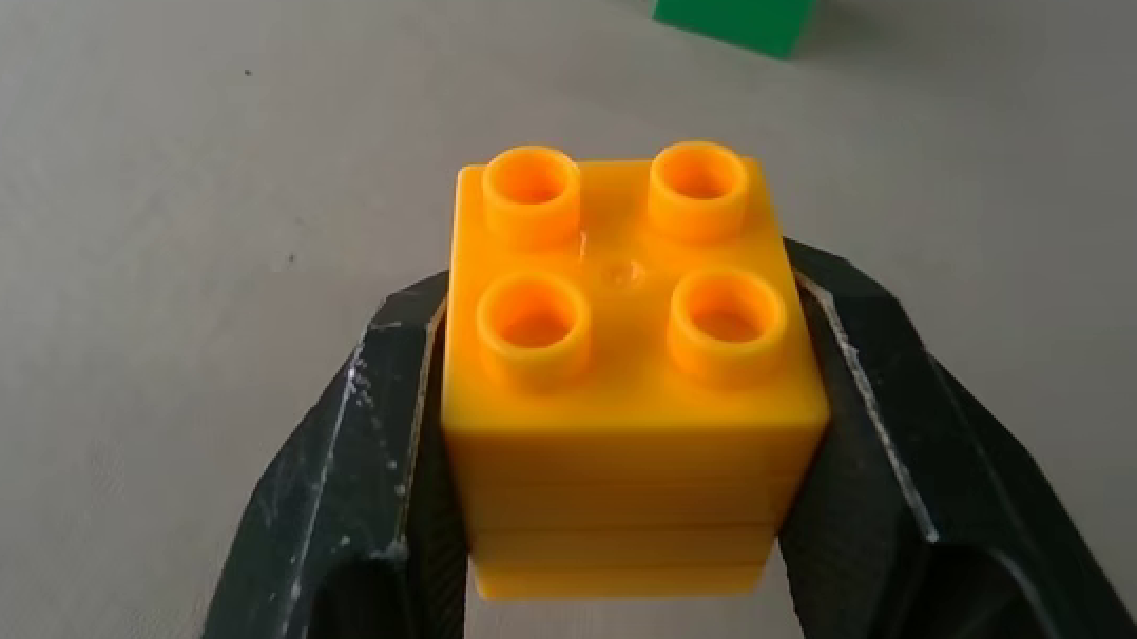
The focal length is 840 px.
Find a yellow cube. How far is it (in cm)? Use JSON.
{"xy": [625, 363], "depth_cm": 7.0}
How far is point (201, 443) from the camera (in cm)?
10.6
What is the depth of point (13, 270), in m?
0.121
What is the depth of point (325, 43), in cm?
15.5
